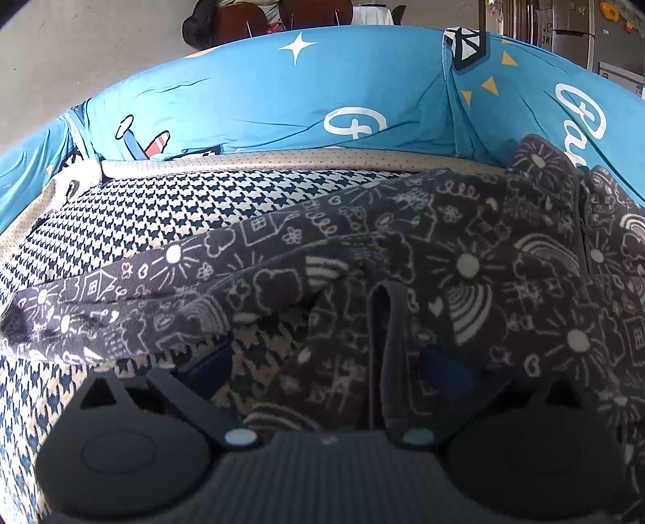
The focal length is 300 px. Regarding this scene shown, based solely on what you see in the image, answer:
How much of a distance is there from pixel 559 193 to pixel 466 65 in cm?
17.7

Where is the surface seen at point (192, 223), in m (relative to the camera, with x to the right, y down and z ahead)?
(-0.141, -0.057, 0.283)

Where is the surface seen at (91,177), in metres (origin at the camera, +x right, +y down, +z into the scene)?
(-0.430, -0.182, 0.393)

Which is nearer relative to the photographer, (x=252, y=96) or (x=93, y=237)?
(x=93, y=237)

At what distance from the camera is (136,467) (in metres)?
0.042

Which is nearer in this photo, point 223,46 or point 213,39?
point 223,46

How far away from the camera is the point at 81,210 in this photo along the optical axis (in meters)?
0.347

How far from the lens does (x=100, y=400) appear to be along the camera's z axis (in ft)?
0.217

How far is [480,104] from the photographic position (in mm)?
267

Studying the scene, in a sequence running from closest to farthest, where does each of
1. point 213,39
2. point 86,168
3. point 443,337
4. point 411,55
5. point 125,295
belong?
point 443,337 → point 125,295 → point 411,55 → point 86,168 → point 213,39

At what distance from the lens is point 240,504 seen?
40mm

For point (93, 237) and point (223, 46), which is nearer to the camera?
point (93, 237)

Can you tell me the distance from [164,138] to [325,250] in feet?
1.341

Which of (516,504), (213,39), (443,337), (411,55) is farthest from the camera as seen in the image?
(213,39)

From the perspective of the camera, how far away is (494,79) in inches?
9.75

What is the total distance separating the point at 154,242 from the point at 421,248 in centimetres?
25.4

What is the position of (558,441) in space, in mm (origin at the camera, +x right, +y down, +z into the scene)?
(52, 37, 45)

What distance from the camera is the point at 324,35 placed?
28.3 cm

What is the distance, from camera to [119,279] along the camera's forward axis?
0.753ft

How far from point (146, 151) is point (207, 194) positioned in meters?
0.245

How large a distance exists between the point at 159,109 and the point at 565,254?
569 millimetres

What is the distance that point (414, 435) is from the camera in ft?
0.194

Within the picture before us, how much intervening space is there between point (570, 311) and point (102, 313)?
0.359 meters
